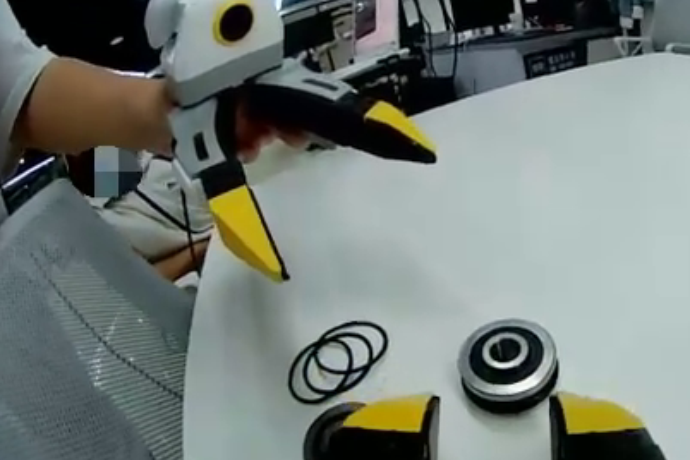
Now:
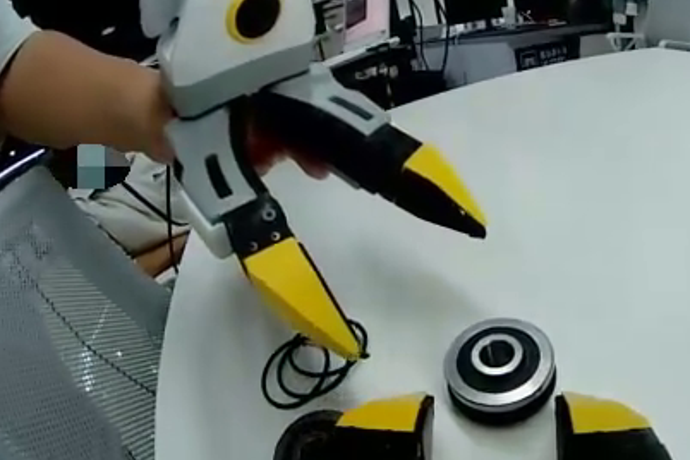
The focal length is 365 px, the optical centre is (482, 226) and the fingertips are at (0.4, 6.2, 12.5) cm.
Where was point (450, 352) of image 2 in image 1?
[463, 349]
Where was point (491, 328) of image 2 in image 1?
[500, 328]
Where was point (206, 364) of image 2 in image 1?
[233, 361]
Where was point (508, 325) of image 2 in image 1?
[515, 325]
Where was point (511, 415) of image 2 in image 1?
[519, 404]
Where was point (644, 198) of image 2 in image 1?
[644, 205]
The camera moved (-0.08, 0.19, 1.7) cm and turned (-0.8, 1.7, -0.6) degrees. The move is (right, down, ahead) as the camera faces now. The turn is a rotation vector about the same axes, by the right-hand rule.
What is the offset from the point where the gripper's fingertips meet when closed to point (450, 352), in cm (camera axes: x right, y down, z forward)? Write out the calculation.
Match in image 1: (463, 349)
Lens distortion: small
With the camera's turn undone = (463, 349) rotated by (0.8, -1.7, 0.6) degrees = (451, 343)
Shift in y = 343 - 352 = -9 px, too small to triangulate
Depth by eye: about 13.6 cm
Right of the camera: about -1.3 cm
Down from the camera: about 4.9 cm
Offset = (right, down, depth) - fingertips = (-1.3, 4.9, 13.6) - (0.4, 6.2, 12.5) = (-1.7, -1.3, 1.1) cm
Would the fingertips close on that exact spot? maybe
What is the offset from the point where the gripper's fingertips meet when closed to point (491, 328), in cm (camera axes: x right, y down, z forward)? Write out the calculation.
Match in image 1: (500, 328)
Lens distortion: small
With the camera's turn undone = (500, 328) rotated by (0.8, -1.7, 0.6) degrees = (488, 323)
Shift in y = 323 - 328 = -5 px, too small to triangulate
Depth by eye: about 14.3 cm
Right of the camera = (x - centre x) * depth / focal length = (491 - 482) * 14.3 / 365 = 0.4 cm
Down from the camera = (y - centre y) * depth / focal length = (328 - 226) * 14.3 / 365 = 4.0 cm
Offset = (right, down, depth) - fingertips = (0.4, 4.0, 14.3) - (0.4, 6.2, 12.5) = (0.0, -2.2, 1.8) cm
Would the fingertips close on that exact spot? no
